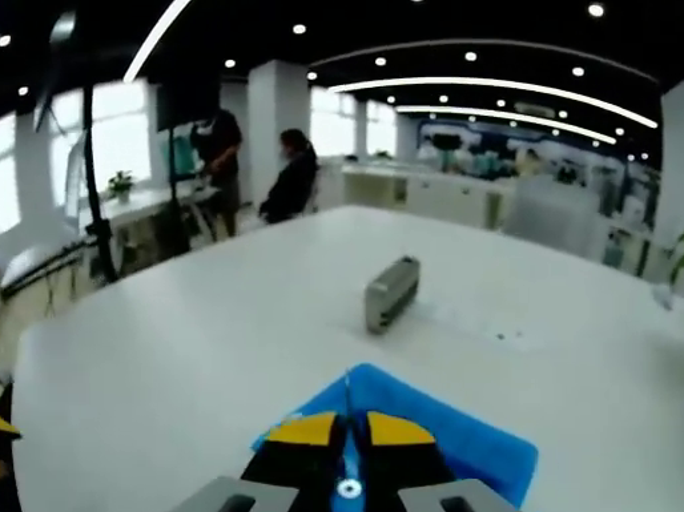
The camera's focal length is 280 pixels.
> Is the container at x=478, y=447 further back in the scene than the spot at pixel x=346, y=121? Return a boolean.
False
> Looking at this photo, what's the depth of the spot at pixel x=276, y=379?
That's 0.279 metres.
> Which has the larger distance to the camera, the spot at pixel x=425, y=234 or the spot at pixel x=137, y=345?
The spot at pixel x=425, y=234, by depth.
